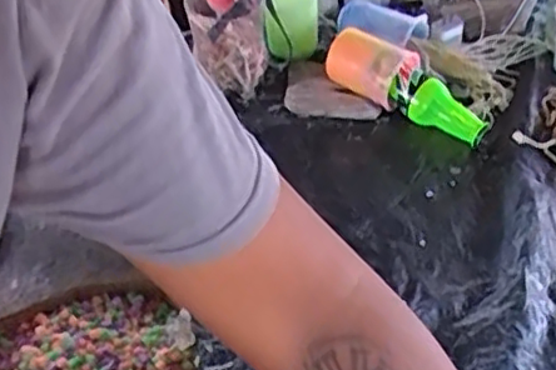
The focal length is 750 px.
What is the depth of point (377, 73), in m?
0.890
